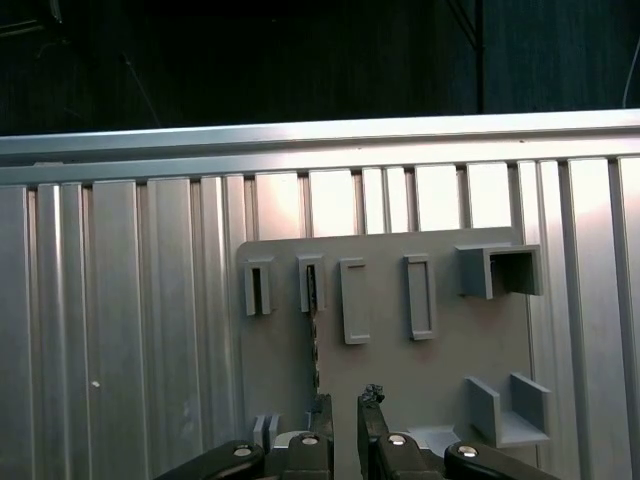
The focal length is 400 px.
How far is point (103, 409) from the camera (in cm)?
28.2
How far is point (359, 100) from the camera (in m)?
1.108
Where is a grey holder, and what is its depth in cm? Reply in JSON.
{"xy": [523, 425], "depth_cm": 26.3}
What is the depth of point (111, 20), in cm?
109.7
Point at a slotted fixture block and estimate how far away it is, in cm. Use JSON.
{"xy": [503, 274], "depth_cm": 29.0}
